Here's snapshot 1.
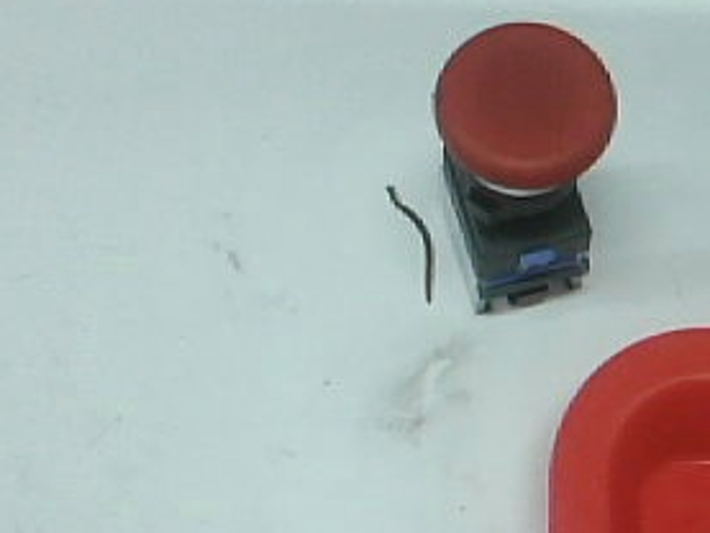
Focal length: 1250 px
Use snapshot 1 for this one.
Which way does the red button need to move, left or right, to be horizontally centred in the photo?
Left.
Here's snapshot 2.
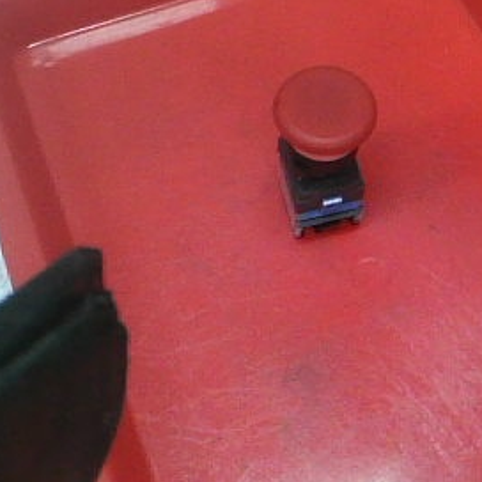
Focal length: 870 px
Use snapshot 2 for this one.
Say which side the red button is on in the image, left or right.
Right.
